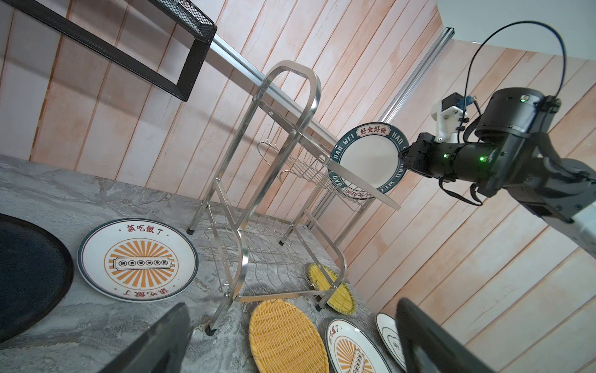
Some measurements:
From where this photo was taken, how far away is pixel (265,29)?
53.1 centimeters
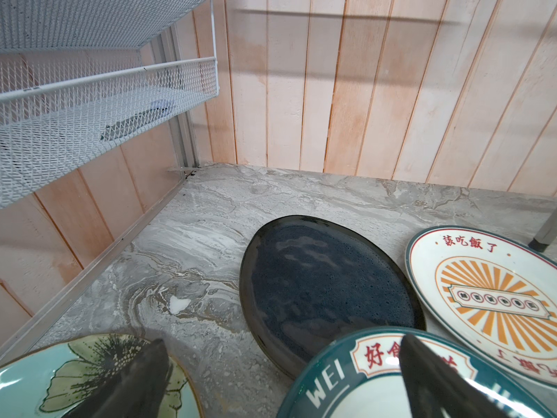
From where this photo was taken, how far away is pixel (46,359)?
17.4 centimeters
